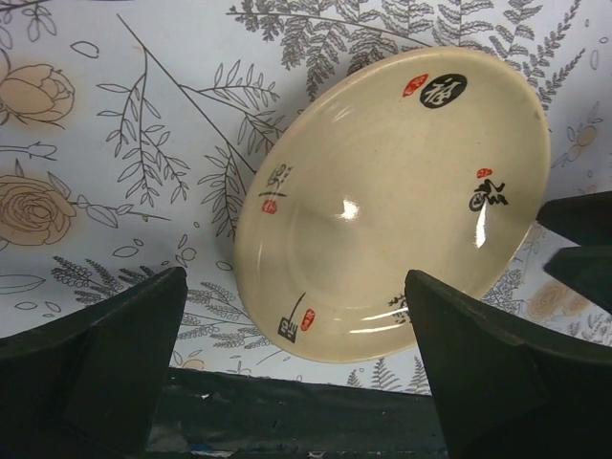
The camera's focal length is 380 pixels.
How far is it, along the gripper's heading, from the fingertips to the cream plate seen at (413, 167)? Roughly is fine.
About 0.05m, forward only.

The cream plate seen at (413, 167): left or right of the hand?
I'm going with right.

